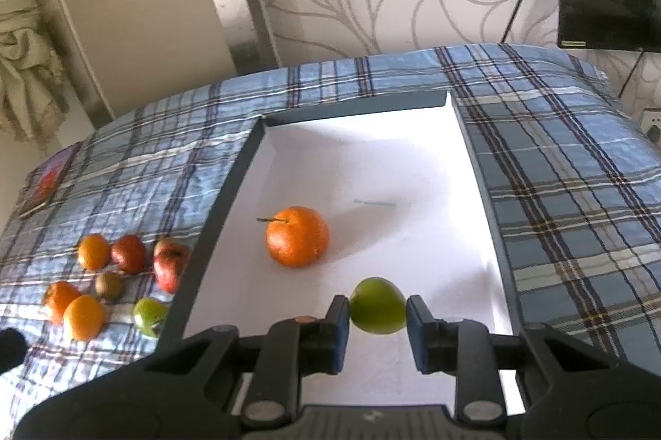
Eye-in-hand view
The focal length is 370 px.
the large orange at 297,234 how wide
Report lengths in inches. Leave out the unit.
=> 1.5
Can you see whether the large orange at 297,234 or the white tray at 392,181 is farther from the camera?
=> white tray
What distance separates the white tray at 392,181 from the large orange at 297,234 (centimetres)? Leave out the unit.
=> 9.3
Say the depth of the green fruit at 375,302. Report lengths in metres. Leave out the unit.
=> 0.144
